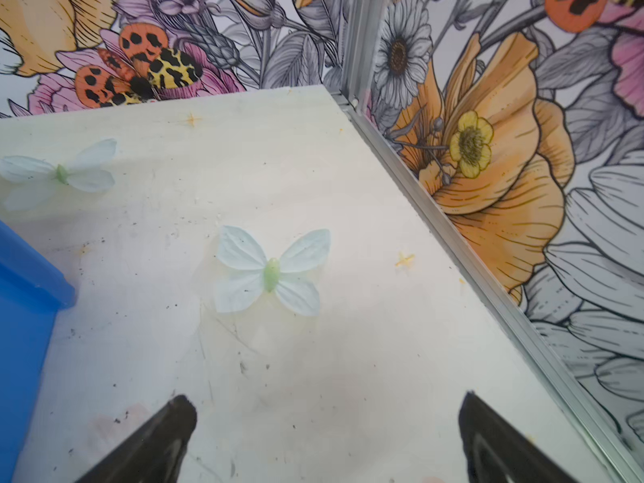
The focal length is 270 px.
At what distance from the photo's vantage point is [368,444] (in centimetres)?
17.0

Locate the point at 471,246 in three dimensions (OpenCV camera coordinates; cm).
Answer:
(18.0, 0.6, 32.2)

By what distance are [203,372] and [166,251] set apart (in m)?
0.109

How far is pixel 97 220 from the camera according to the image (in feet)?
0.833

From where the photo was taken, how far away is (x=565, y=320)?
248 mm

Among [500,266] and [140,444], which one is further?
[500,266]

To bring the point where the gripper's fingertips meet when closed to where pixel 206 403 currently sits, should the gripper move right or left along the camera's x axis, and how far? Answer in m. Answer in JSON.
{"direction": "left", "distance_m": 0.076}

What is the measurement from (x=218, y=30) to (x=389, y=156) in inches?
11.15

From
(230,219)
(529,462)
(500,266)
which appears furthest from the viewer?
(500,266)

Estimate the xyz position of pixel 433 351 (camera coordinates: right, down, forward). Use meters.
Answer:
(0.088, 0.081, 0.209)

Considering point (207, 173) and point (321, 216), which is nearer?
point (321, 216)

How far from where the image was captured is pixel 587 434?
192mm

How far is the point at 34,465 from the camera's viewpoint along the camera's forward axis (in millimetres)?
151

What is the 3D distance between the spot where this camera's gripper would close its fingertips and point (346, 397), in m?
0.105

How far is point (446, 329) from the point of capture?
22.1cm

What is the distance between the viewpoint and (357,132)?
369 millimetres

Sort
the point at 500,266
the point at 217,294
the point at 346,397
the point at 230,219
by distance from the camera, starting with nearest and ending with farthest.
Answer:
the point at 346,397
the point at 217,294
the point at 230,219
the point at 500,266

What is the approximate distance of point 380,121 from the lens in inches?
17.50

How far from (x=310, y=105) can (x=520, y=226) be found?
298 millimetres

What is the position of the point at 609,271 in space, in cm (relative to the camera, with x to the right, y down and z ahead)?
(22.8, 2.2, 21.1)

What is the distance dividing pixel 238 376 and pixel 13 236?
156mm

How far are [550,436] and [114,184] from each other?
0.426 meters

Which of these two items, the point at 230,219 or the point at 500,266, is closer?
the point at 230,219

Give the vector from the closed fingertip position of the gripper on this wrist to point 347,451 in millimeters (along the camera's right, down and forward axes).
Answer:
(16, 71, 75)

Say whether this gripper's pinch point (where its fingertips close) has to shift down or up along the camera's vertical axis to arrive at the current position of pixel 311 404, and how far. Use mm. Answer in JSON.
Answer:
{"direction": "down", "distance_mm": 50}

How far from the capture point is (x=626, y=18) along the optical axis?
179 millimetres

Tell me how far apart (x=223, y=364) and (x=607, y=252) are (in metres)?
0.304
